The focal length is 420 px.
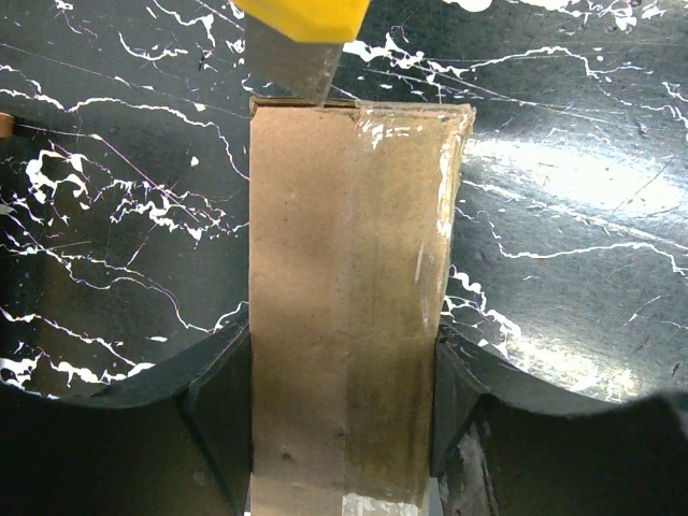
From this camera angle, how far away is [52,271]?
0.812 feet

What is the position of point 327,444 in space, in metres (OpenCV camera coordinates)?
(-0.005, 0.051, 0.117)

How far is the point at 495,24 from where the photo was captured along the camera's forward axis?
17.1cm

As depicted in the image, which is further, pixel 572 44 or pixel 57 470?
pixel 572 44

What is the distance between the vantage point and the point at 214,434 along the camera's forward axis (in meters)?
0.087

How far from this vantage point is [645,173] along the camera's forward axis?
168mm

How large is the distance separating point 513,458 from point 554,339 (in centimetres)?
14.2

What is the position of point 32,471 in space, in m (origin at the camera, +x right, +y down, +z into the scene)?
(-0.031, 0.021, 0.042)

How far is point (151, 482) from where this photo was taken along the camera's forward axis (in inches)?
2.45

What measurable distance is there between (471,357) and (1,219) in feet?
0.935

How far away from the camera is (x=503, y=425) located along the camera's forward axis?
0.067 m

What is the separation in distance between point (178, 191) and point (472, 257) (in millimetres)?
152

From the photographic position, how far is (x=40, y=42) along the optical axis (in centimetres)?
22.3

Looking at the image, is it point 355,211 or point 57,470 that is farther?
point 355,211

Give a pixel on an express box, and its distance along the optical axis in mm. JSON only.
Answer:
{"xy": [344, 301], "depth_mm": 108}

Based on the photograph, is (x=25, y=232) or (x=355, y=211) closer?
(x=355, y=211)

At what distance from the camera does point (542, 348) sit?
0.622ft

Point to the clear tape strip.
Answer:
(403,269)

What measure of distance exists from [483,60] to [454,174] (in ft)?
0.331
